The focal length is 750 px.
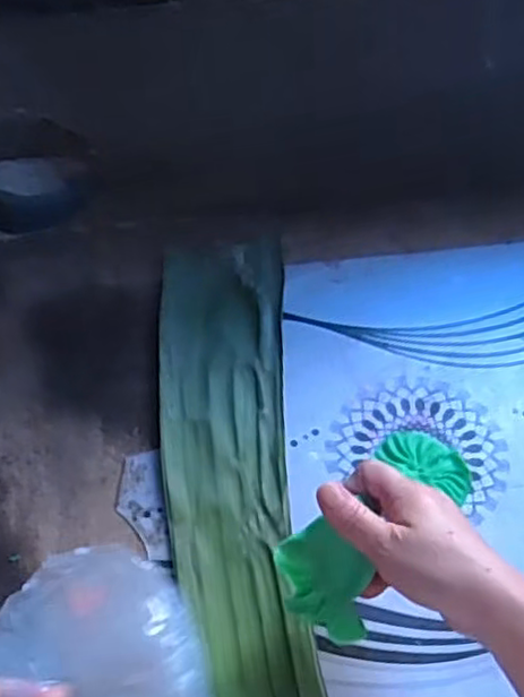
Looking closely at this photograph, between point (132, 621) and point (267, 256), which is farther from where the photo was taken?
point (267, 256)

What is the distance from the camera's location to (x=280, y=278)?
2.041 feet

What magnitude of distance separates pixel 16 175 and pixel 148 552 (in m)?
0.35

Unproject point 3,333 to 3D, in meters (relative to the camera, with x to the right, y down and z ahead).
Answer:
(-0.204, -0.008, 0.607)

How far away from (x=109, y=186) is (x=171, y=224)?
0.06 m

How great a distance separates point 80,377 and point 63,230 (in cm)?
13.2

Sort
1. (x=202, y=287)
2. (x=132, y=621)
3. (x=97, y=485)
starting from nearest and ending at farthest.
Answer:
(x=132, y=621) → (x=97, y=485) → (x=202, y=287)

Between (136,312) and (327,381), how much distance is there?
0.520 feet

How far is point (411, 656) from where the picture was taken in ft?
1.61

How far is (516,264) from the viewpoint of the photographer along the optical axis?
2.187 feet

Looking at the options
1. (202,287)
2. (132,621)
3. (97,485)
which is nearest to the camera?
(132,621)

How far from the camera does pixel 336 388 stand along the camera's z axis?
591mm

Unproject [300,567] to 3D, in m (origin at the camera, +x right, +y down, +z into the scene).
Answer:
(0.024, 0.134, 0.444)

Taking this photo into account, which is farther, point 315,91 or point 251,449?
point 315,91

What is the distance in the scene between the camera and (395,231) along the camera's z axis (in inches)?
26.11

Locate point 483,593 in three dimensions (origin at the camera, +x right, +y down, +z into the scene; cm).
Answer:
(11.1, 12.2, 36.1)

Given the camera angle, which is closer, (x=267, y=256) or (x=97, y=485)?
(x=97, y=485)

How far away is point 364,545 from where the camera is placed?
1.295 feet

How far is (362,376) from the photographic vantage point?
0.60 m

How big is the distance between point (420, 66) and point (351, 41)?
5.4 cm

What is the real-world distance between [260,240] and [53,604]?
0.33 m

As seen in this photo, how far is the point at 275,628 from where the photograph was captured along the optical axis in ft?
1.62

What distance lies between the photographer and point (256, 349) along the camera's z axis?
1.980 ft
